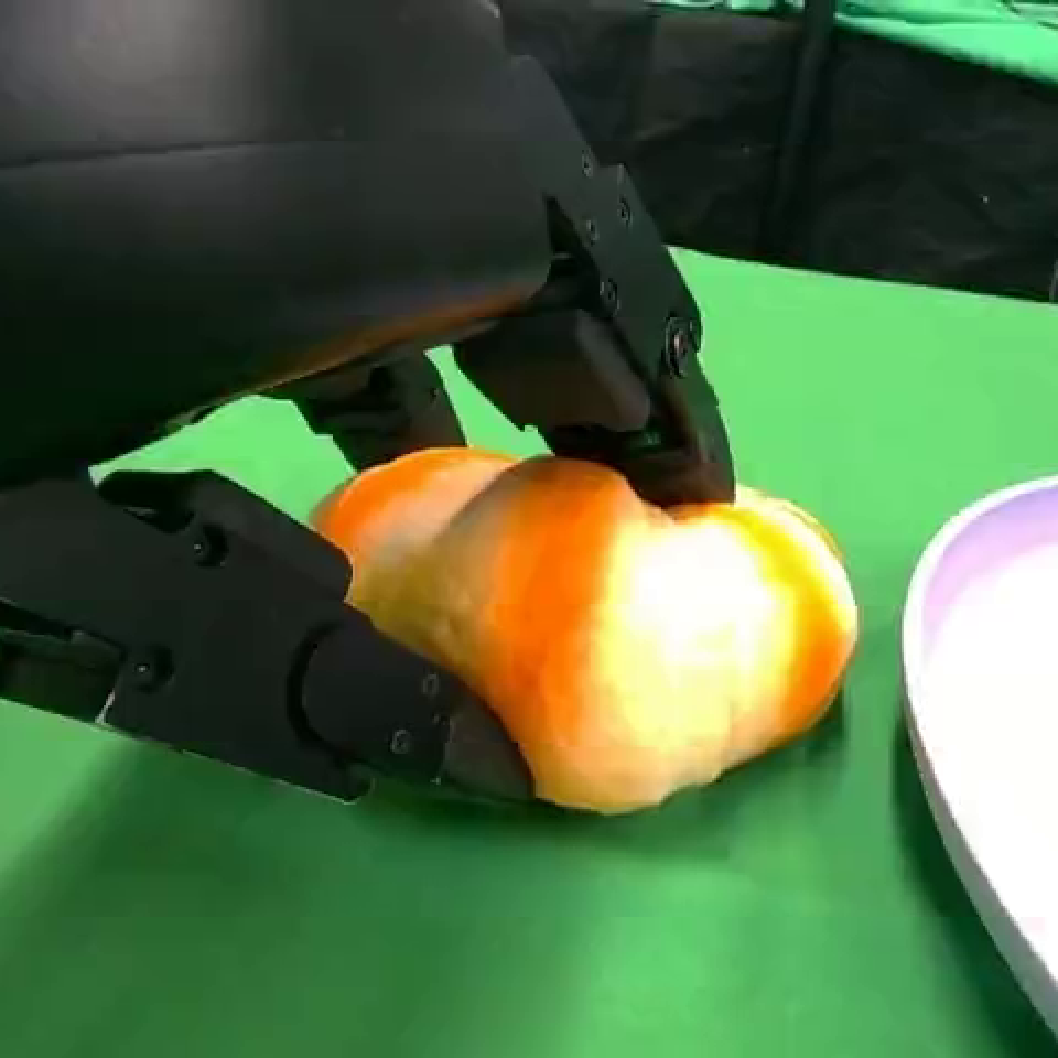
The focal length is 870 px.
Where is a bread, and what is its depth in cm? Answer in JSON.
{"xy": [600, 627], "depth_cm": 12.2}
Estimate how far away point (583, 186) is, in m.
0.110
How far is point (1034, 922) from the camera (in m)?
0.107
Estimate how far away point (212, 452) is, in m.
0.253
